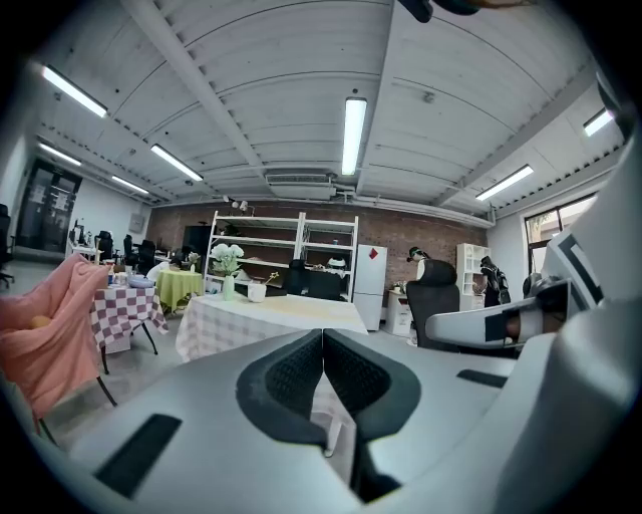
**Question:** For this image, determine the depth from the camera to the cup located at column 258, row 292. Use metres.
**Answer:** Around 0.739 metres.

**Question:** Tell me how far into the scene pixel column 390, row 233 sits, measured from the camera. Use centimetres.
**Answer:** Pixel column 390, row 233 sits about 309.4 centimetres away.

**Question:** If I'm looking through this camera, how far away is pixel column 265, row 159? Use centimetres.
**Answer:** That's 241.3 centimetres.

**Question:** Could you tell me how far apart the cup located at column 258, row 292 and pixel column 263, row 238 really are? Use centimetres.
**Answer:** About 282.6 centimetres apart.

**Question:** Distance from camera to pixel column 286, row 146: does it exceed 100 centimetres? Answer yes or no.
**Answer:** Yes

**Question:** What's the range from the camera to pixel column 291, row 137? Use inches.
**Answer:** Pixel column 291, row 137 sits about 74.5 inches away.

